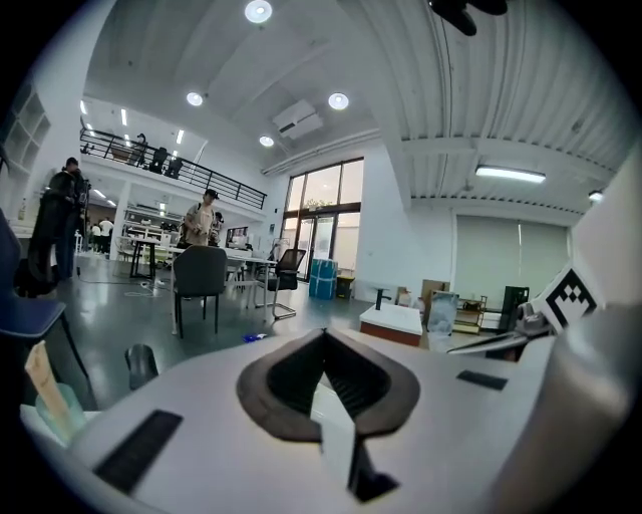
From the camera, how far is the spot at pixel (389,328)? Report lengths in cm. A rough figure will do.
83 cm

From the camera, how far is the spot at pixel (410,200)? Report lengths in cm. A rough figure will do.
276 cm

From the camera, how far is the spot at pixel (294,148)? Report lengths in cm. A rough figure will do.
499 cm

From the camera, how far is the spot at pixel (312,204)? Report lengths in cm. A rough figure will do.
493 cm

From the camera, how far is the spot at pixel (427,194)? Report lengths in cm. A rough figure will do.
269 cm

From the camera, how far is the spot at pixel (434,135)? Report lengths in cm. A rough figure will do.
127 cm

